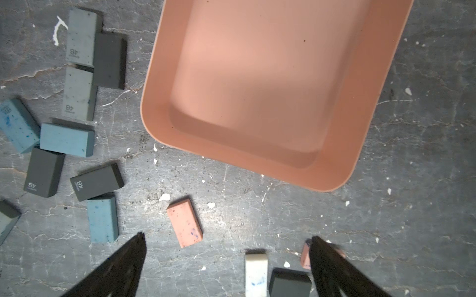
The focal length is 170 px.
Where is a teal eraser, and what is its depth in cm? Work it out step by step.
Position in the image: (101, 205)
Edge pixels: (100, 196), (104, 242)
Size in pixels = √((104 − 100)² + (242 − 196)²) = 46 px
Actual size ≈ 4.6 cm
Depth = focal length × actual size ÷ size in pixels = 170 × 4.6 ÷ 46 = 17.0 cm
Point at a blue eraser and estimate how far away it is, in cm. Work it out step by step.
Position in the image: (63, 139)
Edge pixels: (64, 153), (69, 127)
Size in pixels = √((69 − 64)² + (153 − 127)²) = 26 px
Actual size ≈ 2.5 cm
Depth = focal length × actual size ÷ size in pixels = 170 × 2.5 ÷ 26 = 16.3 cm
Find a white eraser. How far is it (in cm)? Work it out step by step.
Position in the image: (255, 260)
Edge pixels: (245, 275), (267, 275)
Size in pixels = 267 − 245 = 22 px
Actual size ≈ 2.5 cm
Depth = focal length × actual size ÷ size in pixels = 170 × 2.5 ÷ 22 = 19.3 cm
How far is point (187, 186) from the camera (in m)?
0.18
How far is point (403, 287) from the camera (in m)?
0.21
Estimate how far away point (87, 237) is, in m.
0.18
